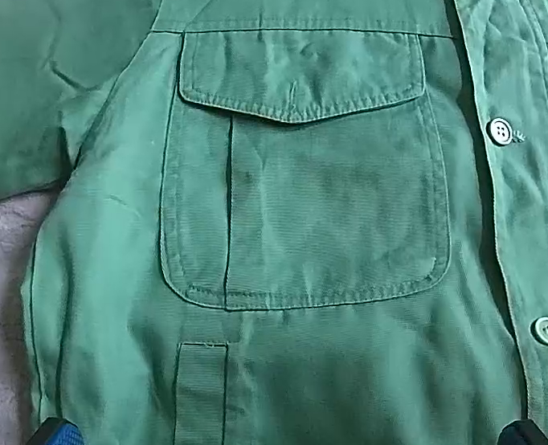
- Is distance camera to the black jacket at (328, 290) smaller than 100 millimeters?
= not in the image
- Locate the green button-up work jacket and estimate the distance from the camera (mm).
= (363, 293), 206 millimeters
